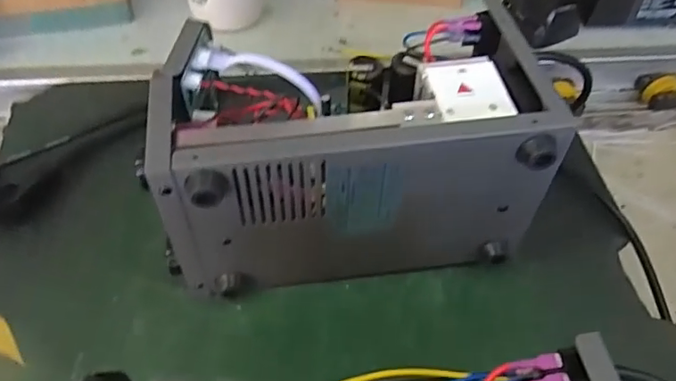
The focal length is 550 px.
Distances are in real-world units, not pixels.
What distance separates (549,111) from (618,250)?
0.727 ft

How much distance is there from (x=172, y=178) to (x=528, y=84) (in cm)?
25.5

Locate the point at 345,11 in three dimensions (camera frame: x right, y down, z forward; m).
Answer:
(0.010, -0.246, 0.755)

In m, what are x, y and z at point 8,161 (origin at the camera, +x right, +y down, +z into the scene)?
(-0.312, -0.028, 0.516)

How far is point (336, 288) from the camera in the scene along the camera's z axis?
461mm

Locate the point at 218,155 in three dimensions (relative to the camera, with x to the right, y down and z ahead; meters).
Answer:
(-0.073, -0.021, 0.336)

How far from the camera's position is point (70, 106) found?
59.5 cm

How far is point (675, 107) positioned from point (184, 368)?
2.206 ft

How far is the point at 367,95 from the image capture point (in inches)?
17.71

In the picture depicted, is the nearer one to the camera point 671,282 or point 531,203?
point 531,203

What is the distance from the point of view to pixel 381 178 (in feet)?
1.213

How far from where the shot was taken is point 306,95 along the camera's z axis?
396 millimetres

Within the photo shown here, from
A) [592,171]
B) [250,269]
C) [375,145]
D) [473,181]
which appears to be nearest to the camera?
[375,145]

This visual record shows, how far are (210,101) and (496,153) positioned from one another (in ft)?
0.781

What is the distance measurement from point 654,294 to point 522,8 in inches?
15.54

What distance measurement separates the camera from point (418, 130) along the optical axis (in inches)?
14.40

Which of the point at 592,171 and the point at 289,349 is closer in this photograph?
the point at 289,349

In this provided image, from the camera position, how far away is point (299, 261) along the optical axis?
45.0 centimetres

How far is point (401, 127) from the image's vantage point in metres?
0.367

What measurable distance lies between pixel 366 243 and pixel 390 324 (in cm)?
7.7

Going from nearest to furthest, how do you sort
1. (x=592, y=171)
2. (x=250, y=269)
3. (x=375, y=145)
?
(x=375, y=145), (x=250, y=269), (x=592, y=171)

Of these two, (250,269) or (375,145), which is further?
(250,269)

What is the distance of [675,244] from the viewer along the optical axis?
2.063 ft
